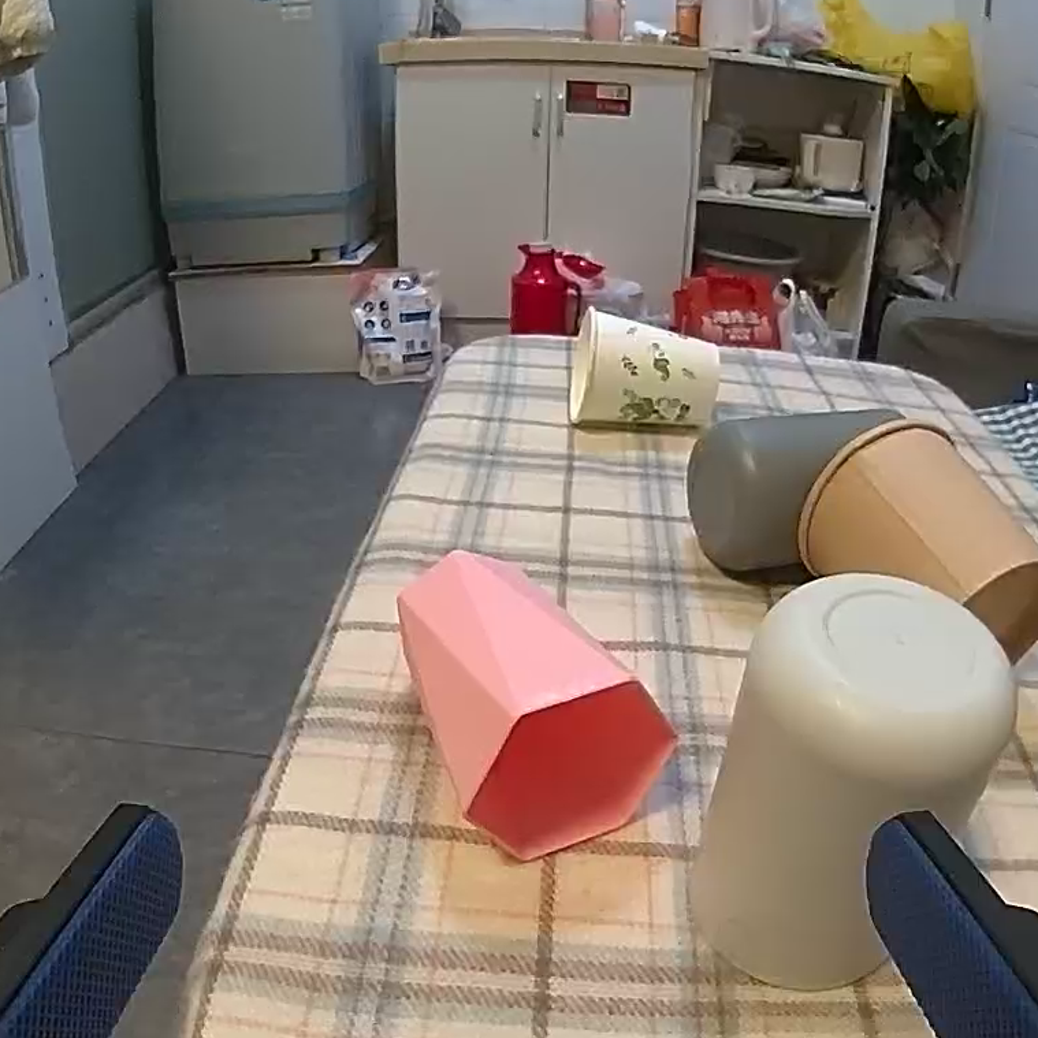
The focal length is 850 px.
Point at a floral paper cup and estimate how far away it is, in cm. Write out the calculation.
Position in the image: (643, 387)
Endpoints: (636, 430), (650, 326)
Apparent size = sqrt((650 - 636)^2 + (430 - 326)^2) = 105 px
Actual size: about 6.3 cm
Distance from the camera = focal length * actual size / apparent size = 850 * 6.3 / 105 = 51.0 cm
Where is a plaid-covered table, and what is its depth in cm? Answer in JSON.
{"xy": [554, 1037], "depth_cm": 20.1}
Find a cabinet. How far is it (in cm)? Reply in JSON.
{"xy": [554, 189], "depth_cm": 181.1}
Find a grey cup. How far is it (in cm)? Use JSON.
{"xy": [759, 490], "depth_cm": 34.7}
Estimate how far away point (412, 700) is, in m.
0.309
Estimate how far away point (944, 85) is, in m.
1.658
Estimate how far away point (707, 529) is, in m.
0.380
